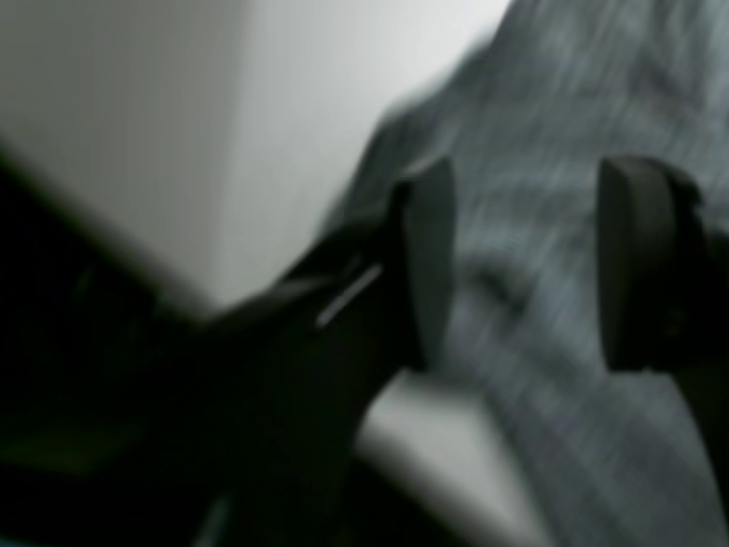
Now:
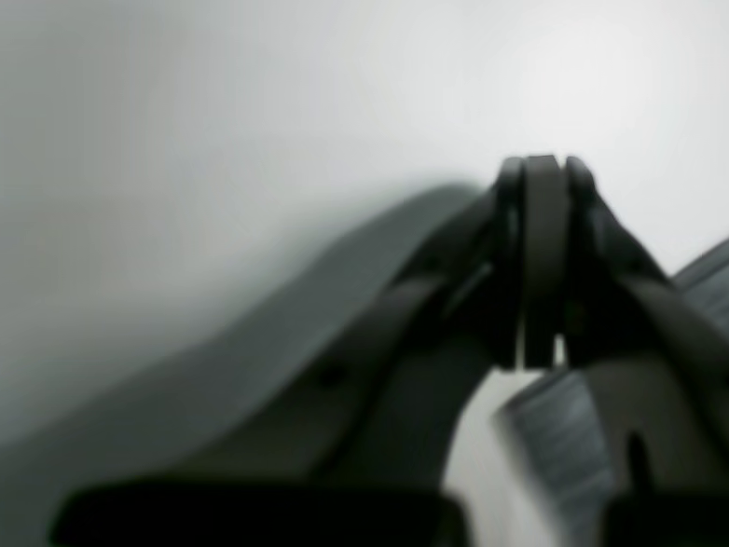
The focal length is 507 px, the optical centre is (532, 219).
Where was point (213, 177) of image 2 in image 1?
[394, 21]
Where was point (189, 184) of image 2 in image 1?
[383, 22]
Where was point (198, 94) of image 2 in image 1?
out of view
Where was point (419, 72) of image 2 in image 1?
out of view
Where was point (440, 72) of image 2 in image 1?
out of view
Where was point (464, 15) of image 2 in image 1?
out of view
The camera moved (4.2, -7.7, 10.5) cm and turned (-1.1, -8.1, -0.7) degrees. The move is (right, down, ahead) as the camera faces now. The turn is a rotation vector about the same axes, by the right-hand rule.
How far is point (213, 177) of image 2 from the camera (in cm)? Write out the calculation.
Match in image 1: (394, 21)
Lens distortion: small
Corrected for the turn = (394, 21) rotated by (1.1, 8.1, 0.7) degrees = (470, 14)
Parallax in x = 470 - 213 = 257 px
Pixels from centre = 470 - 532 = -62 px
Depth = (focal length * move right - pixels from centre * move ahead) / parallax = (507 * 4.2 - (-62) * 10.5) / 257 = (2129.4 - (-651)) / 257 = 2780.4 / 257 = 10.8 cm
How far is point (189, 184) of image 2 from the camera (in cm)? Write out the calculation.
Match in image 1: (383, 22)
Lens distortion: small
Corrected for the turn = (383, 22) rotated by (1.1, 8.1, 0.7) degrees = (460, 16)
Parallax in x = 460 - 189 = 271 px
Pixels from centre = 460 - 532 = -72 px
Depth = (focal length * move right - pixels from centre * move ahead) / parallax = (507 * 4.2 - (-72) * 10.5) / 271 = (2129.4 - (-756)) / 271 = 2885.4 / 271 = 10.6 cm
